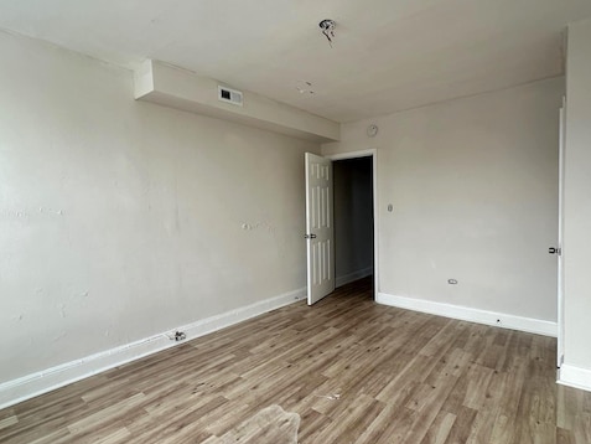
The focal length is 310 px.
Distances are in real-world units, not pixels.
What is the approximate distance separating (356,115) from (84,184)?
3309mm

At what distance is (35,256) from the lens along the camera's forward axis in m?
2.33

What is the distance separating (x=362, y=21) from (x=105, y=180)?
2.36m

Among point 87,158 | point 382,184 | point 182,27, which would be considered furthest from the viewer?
point 382,184

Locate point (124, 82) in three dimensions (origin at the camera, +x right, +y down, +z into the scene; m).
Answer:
(-1.51, -1.23, 2.75)

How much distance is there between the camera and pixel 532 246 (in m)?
3.26

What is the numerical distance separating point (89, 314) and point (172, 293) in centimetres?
72

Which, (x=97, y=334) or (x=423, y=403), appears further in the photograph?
(x=97, y=334)

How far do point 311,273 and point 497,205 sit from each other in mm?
2395

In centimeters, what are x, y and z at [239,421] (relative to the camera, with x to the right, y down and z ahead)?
(-36, 127, 202)

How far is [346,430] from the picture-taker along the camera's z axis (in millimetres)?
1907

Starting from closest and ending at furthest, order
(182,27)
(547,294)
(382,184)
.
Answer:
(182,27) < (547,294) < (382,184)

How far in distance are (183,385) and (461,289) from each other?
315 centimetres

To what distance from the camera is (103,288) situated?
267 cm

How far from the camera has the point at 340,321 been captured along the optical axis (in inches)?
146

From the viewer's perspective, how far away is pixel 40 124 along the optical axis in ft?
7.61

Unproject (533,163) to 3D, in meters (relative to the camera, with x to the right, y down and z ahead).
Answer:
(2.45, -0.61, 3.20)

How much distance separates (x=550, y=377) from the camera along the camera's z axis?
2430mm

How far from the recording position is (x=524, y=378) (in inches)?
95.7

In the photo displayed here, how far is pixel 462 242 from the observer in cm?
371

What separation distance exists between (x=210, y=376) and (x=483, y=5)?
3.28 metres

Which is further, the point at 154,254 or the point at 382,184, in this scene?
the point at 382,184

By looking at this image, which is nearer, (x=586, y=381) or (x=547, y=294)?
(x=586, y=381)
